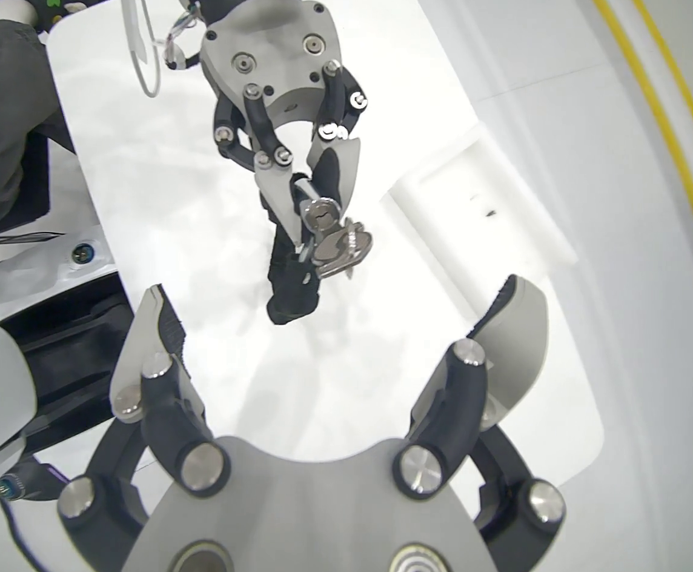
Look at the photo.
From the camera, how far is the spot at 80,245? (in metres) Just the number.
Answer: 0.584
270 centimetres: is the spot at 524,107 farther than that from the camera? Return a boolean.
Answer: false
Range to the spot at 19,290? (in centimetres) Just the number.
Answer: 57.0
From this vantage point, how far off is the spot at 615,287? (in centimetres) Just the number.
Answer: 126.6
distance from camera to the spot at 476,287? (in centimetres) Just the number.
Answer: 44.5
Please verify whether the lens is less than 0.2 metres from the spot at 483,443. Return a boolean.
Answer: true
